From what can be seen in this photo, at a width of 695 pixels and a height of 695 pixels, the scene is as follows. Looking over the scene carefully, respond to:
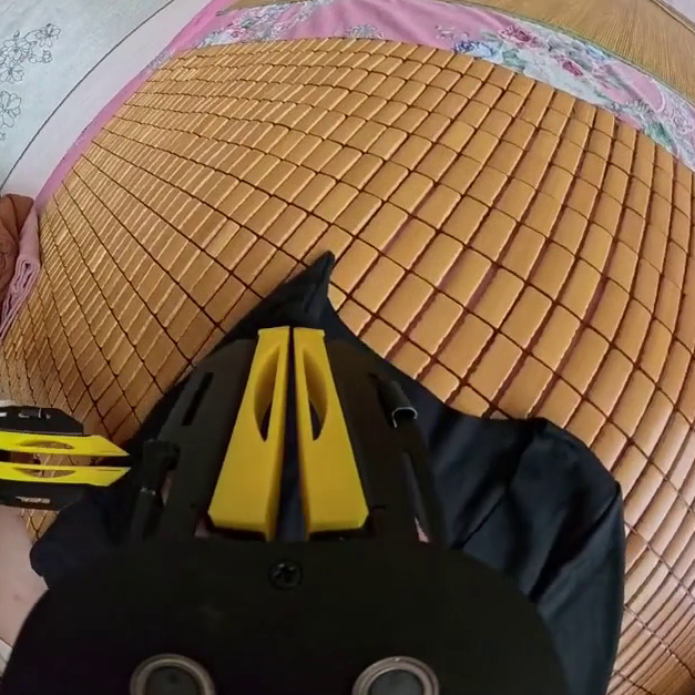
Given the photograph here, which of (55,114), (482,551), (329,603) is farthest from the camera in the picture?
(55,114)

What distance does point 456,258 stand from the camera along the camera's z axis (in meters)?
0.214

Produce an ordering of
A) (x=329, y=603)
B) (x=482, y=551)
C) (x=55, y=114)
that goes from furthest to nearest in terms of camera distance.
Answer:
1. (x=55, y=114)
2. (x=482, y=551)
3. (x=329, y=603)

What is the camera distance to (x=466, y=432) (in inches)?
7.41

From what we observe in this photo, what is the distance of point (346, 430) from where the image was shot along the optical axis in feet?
0.263

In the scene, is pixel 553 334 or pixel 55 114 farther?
pixel 55 114

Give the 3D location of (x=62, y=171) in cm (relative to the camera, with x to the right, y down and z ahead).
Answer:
(-73.8, -47.4, 51.1)

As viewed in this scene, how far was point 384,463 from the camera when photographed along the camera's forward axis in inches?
2.89

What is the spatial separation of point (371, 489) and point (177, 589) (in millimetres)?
45

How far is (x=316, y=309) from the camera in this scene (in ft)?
0.731

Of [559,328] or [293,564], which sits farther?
[559,328]

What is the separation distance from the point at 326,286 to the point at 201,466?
178 millimetres

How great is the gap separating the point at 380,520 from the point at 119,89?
1061 millimetres

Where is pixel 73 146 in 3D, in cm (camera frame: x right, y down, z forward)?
(-72.0, -55.3, 51.5)

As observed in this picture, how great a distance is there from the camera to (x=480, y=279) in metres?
0.206

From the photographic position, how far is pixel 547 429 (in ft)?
0.563

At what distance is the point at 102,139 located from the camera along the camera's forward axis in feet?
1.612

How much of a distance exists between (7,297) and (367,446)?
721mm

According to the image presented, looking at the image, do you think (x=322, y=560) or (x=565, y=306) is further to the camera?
(x=565, y=306)

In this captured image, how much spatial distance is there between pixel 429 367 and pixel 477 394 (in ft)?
0.115

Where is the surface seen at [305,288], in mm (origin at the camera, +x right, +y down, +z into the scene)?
(-31, -43, 226)

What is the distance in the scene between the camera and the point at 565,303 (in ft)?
0.616
